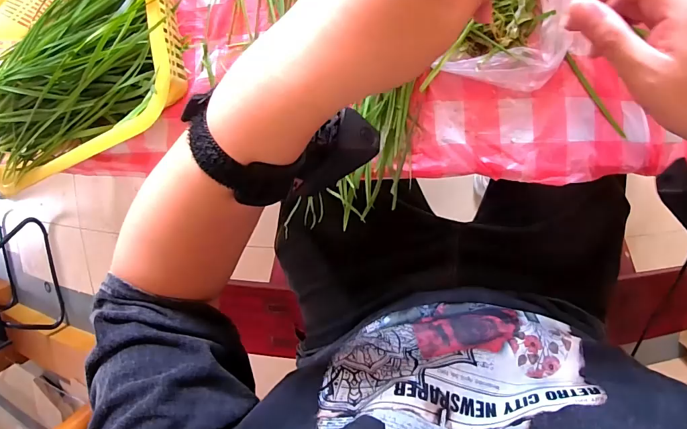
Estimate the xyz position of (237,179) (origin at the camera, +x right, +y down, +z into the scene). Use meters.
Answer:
(-0.056, -0.017, 0.213)

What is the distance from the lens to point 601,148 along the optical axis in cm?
30.8

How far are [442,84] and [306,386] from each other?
265mm

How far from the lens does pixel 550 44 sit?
11.33 inches

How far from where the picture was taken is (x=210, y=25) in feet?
1.158

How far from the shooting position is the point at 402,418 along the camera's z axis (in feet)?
0.815

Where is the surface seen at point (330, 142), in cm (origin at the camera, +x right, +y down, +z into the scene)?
(-0.8, -4.4, 24.9)

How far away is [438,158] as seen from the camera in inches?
13.14

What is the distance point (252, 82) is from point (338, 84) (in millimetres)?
42

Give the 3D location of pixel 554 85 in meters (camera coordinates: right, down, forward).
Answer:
(0.176, -0.106, 0.301)

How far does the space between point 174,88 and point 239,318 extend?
1.646ft

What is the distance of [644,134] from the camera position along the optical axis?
28.9 centimetres

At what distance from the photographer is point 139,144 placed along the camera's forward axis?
40.2 centimetres

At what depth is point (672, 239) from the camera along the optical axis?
3.146 feet

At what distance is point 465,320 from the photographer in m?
0.364
